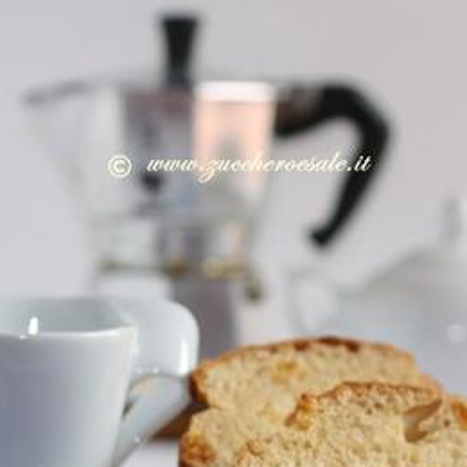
Of the white ceramic cup seen at (52, 392) and the stovetop espresso maker seen at (176, 180), the one sitting further away is the stovetop espresso maker.
From the viewpoint of this photo, the spot at (128, 173) is one hundred four centimetres away.
From the viewpoint of this photo, the spot at (333, 151) is one hundred twenty-three centimetres away.
From the look of it, the spot at (369, 449) is sixty-eight centimetres from the camera.
